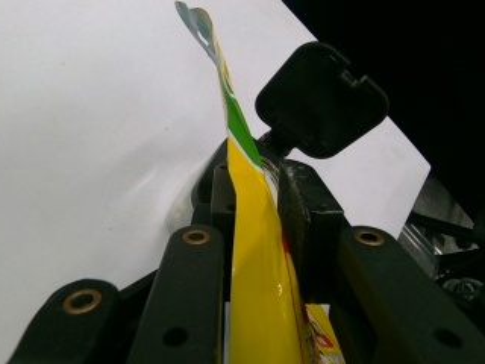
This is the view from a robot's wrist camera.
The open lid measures 7.3 centimeters across.
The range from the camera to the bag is 8.4 centimeters.
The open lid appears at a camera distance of 21.9 centimeters.
